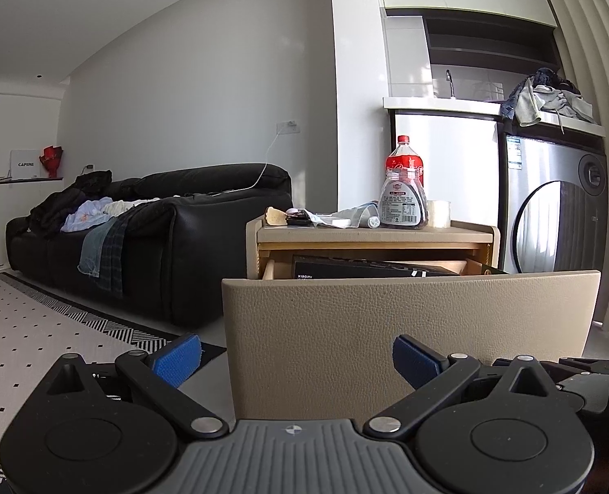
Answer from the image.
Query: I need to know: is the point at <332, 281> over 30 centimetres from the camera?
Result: No
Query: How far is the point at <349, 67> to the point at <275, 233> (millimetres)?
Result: Estimated: 1250 millimetres.
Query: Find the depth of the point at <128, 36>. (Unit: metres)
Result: 2.307 metres from the camera.
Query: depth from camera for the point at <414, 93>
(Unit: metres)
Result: About 1.468 metres.
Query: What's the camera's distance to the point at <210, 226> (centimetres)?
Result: Roughly 107.3 centimetres.
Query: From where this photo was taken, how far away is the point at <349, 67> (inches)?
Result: I'd say 51.6 inches.
